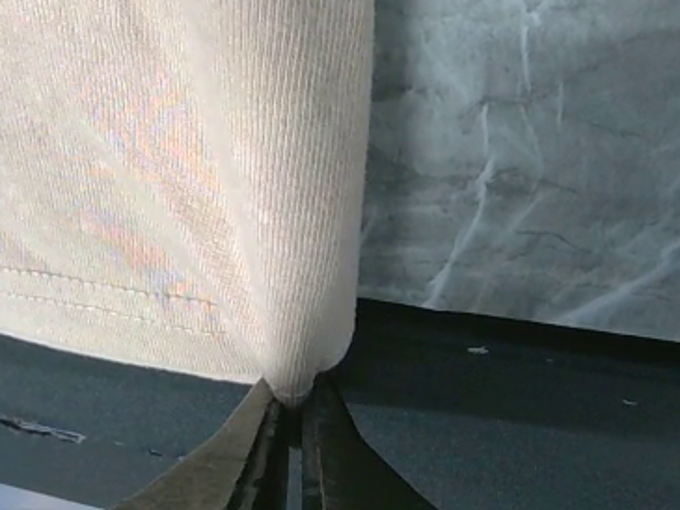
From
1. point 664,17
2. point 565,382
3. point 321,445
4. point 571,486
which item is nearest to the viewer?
point 664,17

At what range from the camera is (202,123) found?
0.336 feet

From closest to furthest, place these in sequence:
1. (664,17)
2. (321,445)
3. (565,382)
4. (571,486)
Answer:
(664,17) < (321,445) < (565,382) < (571,486)

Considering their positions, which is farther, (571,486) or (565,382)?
(571,486)

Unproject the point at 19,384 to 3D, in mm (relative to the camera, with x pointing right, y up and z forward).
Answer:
(-83, -34, 186)

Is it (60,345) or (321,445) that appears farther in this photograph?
(60,345)

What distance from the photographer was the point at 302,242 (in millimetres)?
106

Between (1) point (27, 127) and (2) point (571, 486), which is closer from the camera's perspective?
(1) point (27, 127)

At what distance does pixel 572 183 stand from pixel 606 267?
16 mm

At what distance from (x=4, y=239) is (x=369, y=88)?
0.261 feet

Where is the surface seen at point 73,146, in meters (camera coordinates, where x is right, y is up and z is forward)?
(-0.041, 0.017, 0.113)

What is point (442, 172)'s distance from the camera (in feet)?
0.333

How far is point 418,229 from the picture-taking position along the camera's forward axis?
0.363 feet

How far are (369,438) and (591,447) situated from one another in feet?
0.149

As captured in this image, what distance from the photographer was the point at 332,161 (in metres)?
0.098

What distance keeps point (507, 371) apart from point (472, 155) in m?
0.046

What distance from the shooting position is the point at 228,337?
5.36 inches

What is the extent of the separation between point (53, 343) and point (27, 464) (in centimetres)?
9.1

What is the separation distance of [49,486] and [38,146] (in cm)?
16.0

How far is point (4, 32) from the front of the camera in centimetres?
10.1

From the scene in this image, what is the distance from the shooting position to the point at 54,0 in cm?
9.5

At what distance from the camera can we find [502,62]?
8.7cm

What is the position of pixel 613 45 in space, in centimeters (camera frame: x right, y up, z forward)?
(3.0, 2.3, 8.2)
